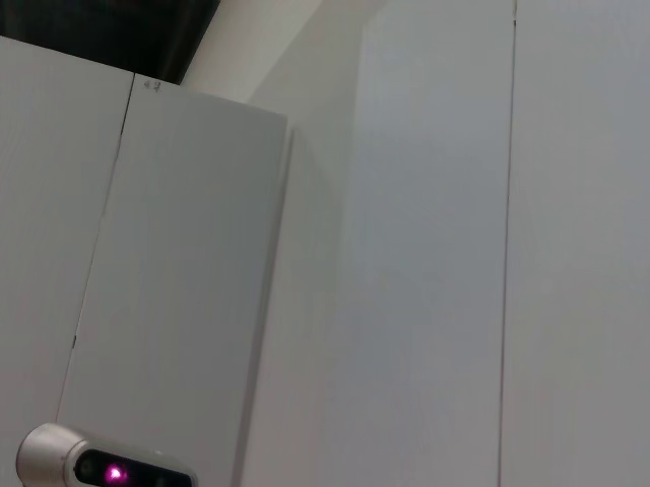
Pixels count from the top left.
Which object has the greater depth, the point at [9, 269] or the point at [111, 19]? Use a full sentence. Of the two, the point at [9, 269] and the point at [111, 19], the farther is the point at [111, 19].
Please tell me the depth of the point at [7, 84] as seen from the camera. Use a full sentence. Relative to the camera, the point at [7, 84] sits at a depth of 110.5 cm.
Of the point at [145, 19] and the point at [274, 158], which one is farther from the camera? Use a full sentence. Of the point at [274, 158] and the point at [145, 19], the more distant from the viewpoint is the point at [145, 19].
Distance of the point at [271, 250] relative to the point at [9, 269]? Use a full sentence. Between the point at [9, 269] and the point at [271, 250], the distance is 44.1 cm.
So how far away from us is the point at [271, 250] in this picture? Use a full sentence. The point at [271, 250] lies at roughly 116.7 cm from the camera.
